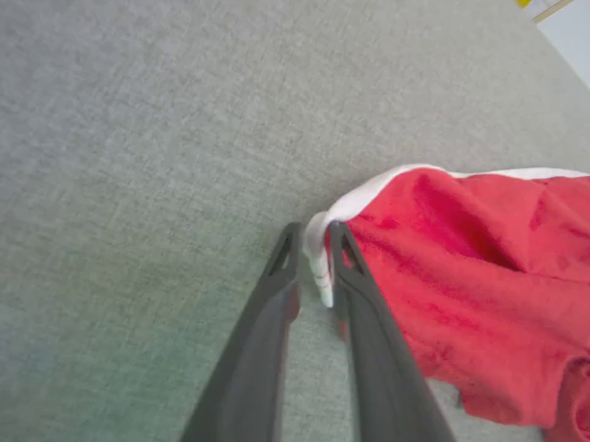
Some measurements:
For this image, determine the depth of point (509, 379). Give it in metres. ~0.143m
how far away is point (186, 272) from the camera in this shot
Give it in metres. ~0.107m
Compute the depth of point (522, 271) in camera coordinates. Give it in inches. ~5.9in
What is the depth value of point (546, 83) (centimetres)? ~24.2cm
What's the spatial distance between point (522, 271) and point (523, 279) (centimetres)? ~0.8cm
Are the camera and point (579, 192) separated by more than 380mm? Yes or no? no
